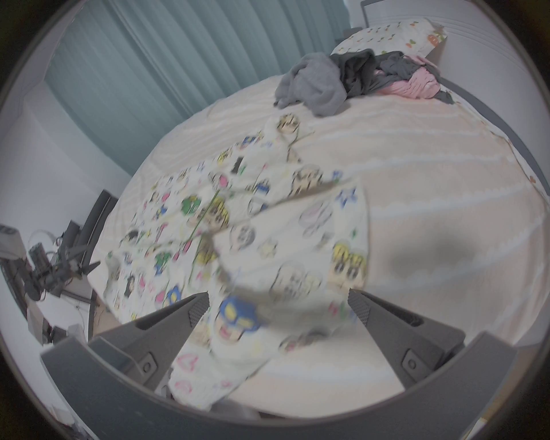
> What is the distance between the camera and the surface at 247,259, in centimetres? Roughly is fine.
17cm
> Which is closest to the camera between the surface at 369,340 and the surface at 262,247?
the surface at 369,340
> What depth would a depth sensor at the camera report for the surface at 308,131, in centimetres? Roughly is fine.
25cm
> Does the surface at 288,295 lie beyond 24cm of the camera? Return a boolean.
false
> Checking: how far is the surface at 262,247 from the surface at 235,154, in centimetres? Roughly is fine.
20cm
